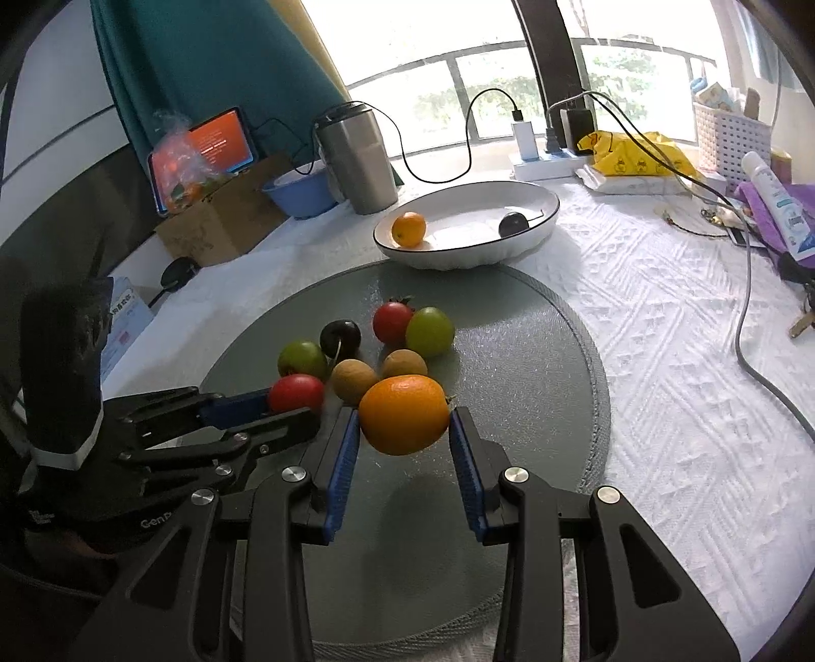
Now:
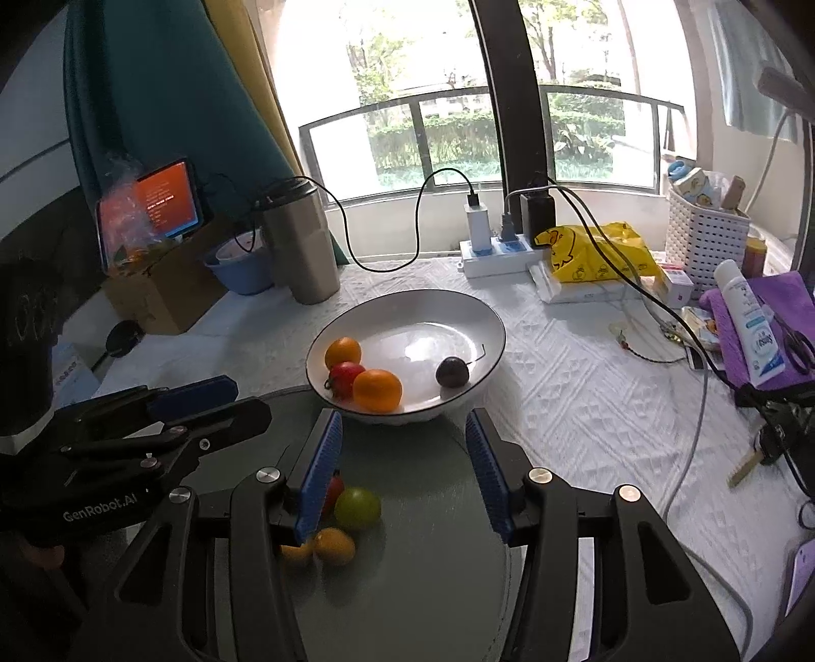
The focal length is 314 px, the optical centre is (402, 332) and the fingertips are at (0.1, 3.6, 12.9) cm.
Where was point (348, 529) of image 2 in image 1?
[420, 350]
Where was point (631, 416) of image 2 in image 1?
[685, 269]
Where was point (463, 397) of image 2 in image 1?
[527, 236]
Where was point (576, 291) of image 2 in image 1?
[620, 181]
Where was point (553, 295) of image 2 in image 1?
[599, 184]
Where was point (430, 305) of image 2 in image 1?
[486, 192]
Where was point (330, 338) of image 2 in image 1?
[395, 216]
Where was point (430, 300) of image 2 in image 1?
[486, 189]
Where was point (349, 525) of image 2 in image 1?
[421, 344]
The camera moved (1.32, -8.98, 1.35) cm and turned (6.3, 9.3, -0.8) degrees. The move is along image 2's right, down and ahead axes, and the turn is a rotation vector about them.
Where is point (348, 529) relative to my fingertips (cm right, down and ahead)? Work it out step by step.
Same point in image 1: (420, 350)
Lens distortion: too large to triangulate
Estimated depth ≈ 16.4 cm
Right of the camera ≈ -3.3 cm
Down from the camera ≈ 12.1 cm
Offset = (right, down, depth) - fingertips = (-3.3, 12.1, 16.4) - (0.1, 3.6, 12.9) = (-3.4, 8.5, 3.5) cm
Between the fingers? no
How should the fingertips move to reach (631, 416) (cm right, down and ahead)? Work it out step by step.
Same point in image 1: (685, 269)
Lens distortion: too large to triangulate
Estimated depth ≈ 18.5 cm
Right of the camera ≈ 17.4 cm
Down from the camera ≈ 6.4 cm
Offset = (right, down, depth) - fingertips = (17.4, 6.4, 18.5) - (0.1, 3.6, 12.9) = (17.3, 2.8, 5.6) cm
Between the fingers? no
